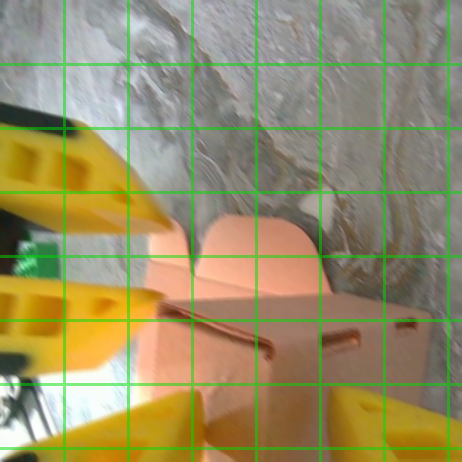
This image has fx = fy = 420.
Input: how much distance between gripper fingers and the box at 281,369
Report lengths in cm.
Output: 1.1
